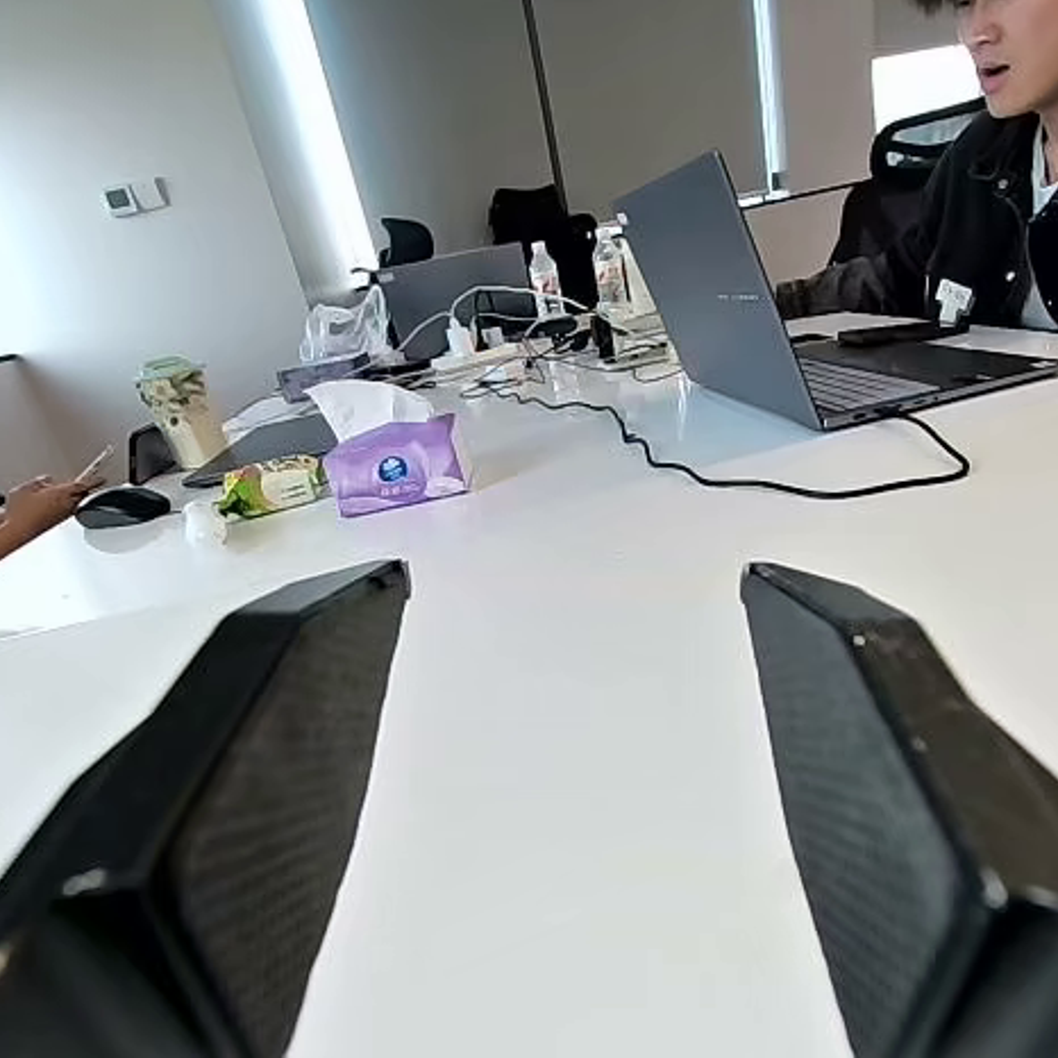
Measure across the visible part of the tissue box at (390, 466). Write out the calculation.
Physical size ≈ 12.7 cm
Endpoints: (329, 481), (461, 449)
Apparent size = √((461 − 329)² + (481 − 449)²) = 136 px
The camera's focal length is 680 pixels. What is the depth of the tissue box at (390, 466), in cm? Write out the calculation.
Depth = focal length × physical size / apparent size = 680 × 12.7 / 136 = 63.5 cm
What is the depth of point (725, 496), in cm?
52.4
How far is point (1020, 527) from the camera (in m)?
0.40
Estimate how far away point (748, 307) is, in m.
0.64
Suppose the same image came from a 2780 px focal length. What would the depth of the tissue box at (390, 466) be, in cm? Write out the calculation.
Depth = focal length × physical size / apparent size = 2780 × 12.7 / 136 = 259.6 cm
